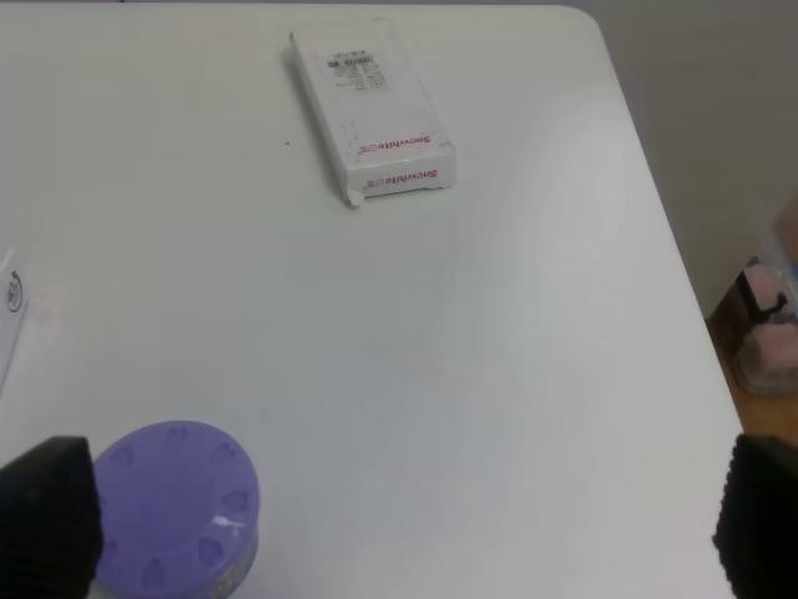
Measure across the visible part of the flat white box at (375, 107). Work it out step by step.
Physical size ~ 7.9 cm
Edges: (321, 128), (425, 89)
Size in pixels = sqrt((425 - 321)**2 + (128 - 89)**2) = 111 px
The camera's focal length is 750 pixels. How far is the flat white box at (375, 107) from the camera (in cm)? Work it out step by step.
Distance from the camera = focal length * physical size / size in pixels = 750 * 7.9 / 111 = 53.4 cm
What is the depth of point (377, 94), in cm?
51.6
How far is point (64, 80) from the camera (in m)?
0.549
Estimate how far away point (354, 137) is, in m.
0.491
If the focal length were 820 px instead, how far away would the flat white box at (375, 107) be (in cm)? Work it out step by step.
Distance from the camera = focal length * physical size / size in pixels = 820 * 7.9 / 111 = 58.4 cm
